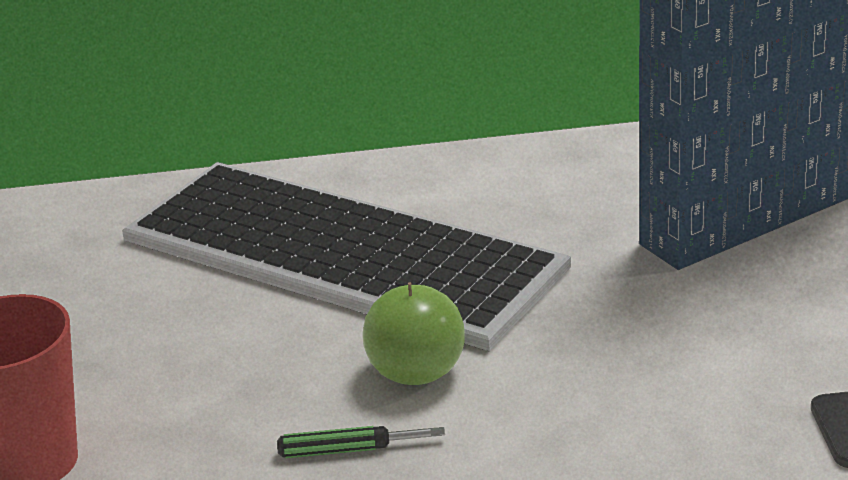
camera range to the screwdriver near 346,440 - 1.2 meters
distance camera to point 761,94 - 1.3 meters
the keyboard near 346,248 vs point 646,431 depth delta - 0.2 meters
